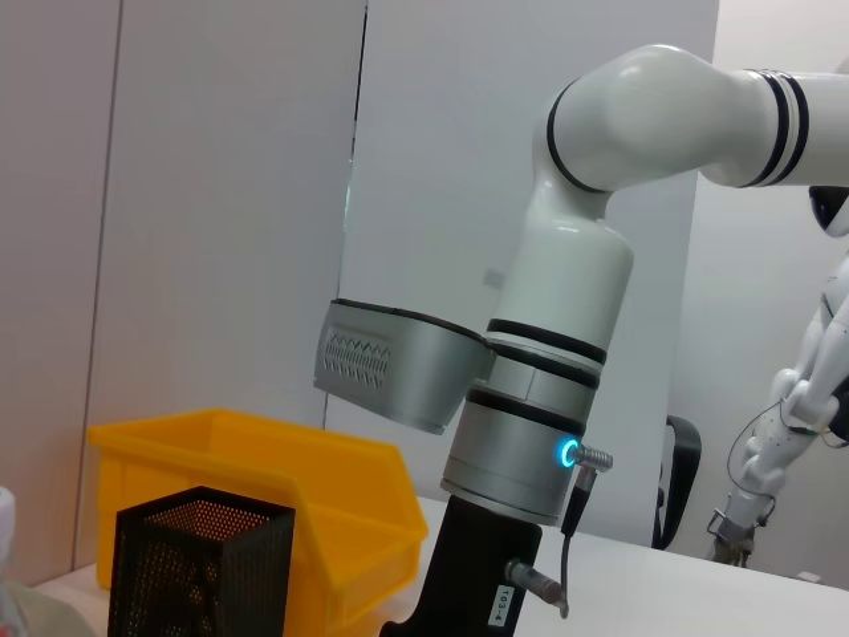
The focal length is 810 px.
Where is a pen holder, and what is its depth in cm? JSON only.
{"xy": [199, 564], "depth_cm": 42.1}
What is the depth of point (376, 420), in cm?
97.5
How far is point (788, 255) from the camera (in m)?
2.309
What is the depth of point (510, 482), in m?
0.387
